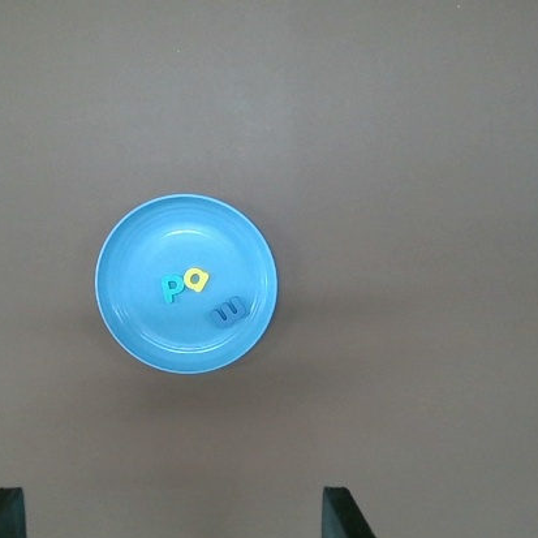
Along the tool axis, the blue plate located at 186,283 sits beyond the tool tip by 405mm.
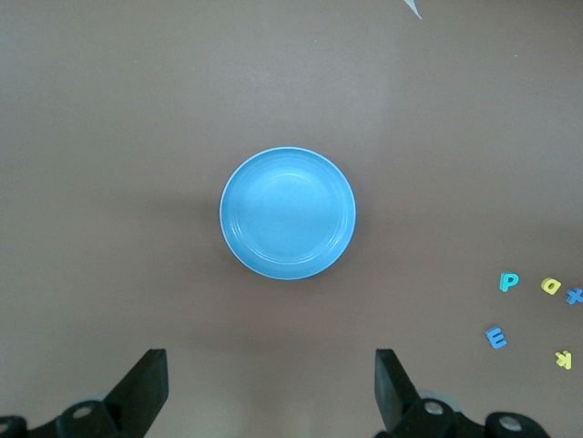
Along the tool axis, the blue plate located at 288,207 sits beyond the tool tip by 373mm.
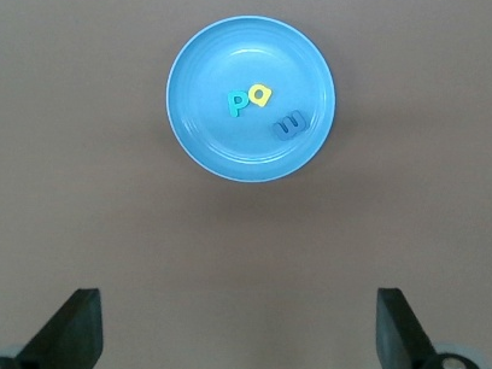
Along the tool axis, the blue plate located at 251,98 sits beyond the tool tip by 403mm.
